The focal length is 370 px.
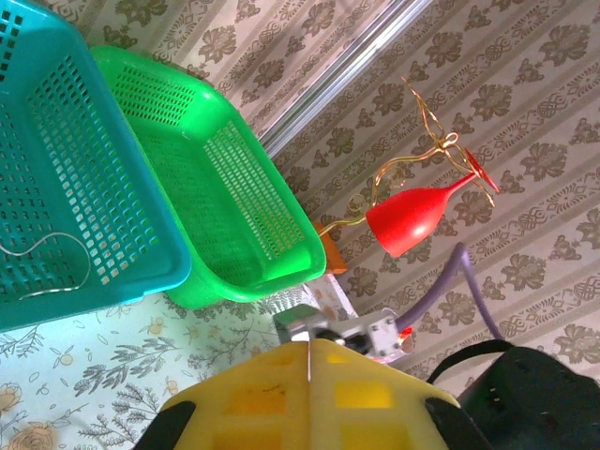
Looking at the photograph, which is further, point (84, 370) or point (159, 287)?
point (84, 370)

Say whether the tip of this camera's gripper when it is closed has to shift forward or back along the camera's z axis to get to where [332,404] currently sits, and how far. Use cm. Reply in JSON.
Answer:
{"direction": "back", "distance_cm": 3.0}

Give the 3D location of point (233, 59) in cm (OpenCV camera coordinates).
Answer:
(-12.1, -28.9, 63.2)

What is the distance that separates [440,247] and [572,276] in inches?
8.50

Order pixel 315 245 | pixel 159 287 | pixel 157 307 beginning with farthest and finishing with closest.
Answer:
pixel 315 245 → pixel 157 307 → pixel 159 287

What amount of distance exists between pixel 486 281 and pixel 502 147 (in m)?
0.246

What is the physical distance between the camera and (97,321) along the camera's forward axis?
342 mm

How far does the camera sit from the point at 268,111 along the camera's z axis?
31.93 inches

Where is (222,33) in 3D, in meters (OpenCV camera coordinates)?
(-0.127, -0.304, 0.573)

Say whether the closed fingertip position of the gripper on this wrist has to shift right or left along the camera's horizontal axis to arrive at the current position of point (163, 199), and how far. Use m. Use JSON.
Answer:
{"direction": "left", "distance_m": 0.136}

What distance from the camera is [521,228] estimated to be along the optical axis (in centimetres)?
64.2

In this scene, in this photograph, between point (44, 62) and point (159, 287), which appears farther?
point (44, 62)

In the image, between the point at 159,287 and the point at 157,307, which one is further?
the point at 157,307

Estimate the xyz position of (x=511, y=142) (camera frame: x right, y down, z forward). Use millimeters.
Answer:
(372, -149, 647)

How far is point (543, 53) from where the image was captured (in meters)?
0.620

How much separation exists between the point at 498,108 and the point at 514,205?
17.9 centimetres

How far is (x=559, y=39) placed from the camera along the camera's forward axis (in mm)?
608

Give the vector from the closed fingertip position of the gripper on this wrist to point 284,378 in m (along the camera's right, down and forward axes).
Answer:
(-0.006, -0.004, -0.022)

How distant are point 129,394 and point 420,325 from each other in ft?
1.837

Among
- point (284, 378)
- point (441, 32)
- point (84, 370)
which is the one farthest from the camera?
point (441, 32)

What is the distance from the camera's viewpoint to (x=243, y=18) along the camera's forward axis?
569 millimetres

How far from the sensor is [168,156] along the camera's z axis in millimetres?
570

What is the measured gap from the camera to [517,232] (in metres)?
0.645

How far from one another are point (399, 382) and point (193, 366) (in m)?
0.369

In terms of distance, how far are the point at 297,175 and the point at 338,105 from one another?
0.185m

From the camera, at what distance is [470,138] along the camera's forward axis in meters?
0.680

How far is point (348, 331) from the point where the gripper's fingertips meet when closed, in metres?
0.098
